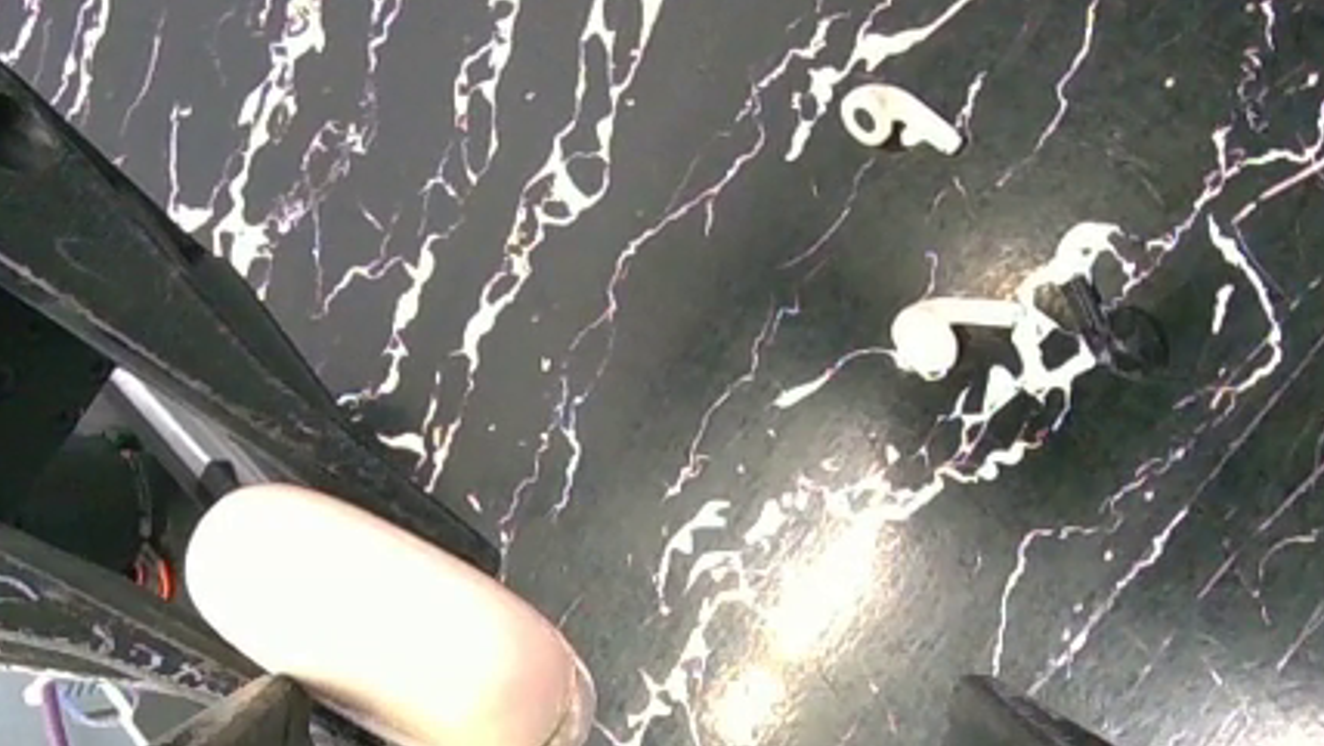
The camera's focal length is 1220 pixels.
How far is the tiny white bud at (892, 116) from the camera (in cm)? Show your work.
Physical span: about 2.7 cm
Opposite edges: (839, 112), (944, 121)
Apparent span = sqrt((944 - 839)^2 + (121 - 112)^2) = 105 px
Distance from the camera = focal length * physical span / apparent span = 1220 * 2.7 / 105 = 31.4 cm
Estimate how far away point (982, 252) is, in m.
0.309
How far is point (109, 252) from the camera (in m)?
0.143
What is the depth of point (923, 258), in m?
0.317
